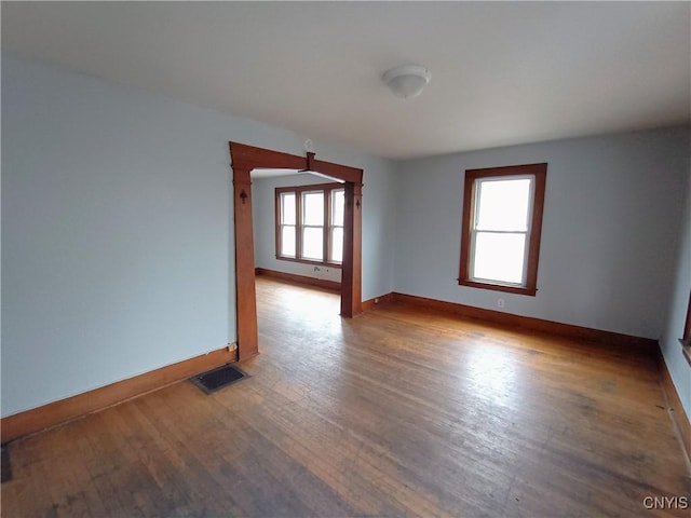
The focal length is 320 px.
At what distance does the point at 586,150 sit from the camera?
3637 millimetres

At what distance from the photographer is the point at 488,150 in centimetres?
429

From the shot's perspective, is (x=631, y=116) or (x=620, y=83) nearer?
(x=620, y=83)

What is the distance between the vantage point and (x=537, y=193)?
3.98m

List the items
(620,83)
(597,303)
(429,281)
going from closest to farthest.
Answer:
(620,83) → (597,303) → (429,281)

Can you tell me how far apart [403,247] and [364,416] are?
3369 mm

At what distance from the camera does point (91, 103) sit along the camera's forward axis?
85.2 inches

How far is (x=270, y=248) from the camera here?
25.6 ft

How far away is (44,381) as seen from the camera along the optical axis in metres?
2.11

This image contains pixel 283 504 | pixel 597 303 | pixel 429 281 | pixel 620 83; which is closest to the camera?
pixel 283 504

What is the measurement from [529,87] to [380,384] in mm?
2573

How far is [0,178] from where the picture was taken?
188 cm

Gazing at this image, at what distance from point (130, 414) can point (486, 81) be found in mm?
3440

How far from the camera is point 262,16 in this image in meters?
1.49

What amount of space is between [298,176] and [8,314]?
5528 mm

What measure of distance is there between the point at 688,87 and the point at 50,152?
434 cm

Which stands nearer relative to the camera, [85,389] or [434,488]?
[434,488]

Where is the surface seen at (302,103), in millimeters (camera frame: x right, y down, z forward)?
(-349, -1276, 2582)

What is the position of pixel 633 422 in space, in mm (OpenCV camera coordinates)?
(2075, 1179, 2275)

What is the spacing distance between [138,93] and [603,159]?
181 inches

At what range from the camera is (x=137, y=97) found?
236 cm

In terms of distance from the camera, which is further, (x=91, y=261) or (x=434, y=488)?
(x=91, y=261)

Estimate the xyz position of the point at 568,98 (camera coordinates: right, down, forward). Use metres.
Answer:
(1.72, -1.24, 2.44)
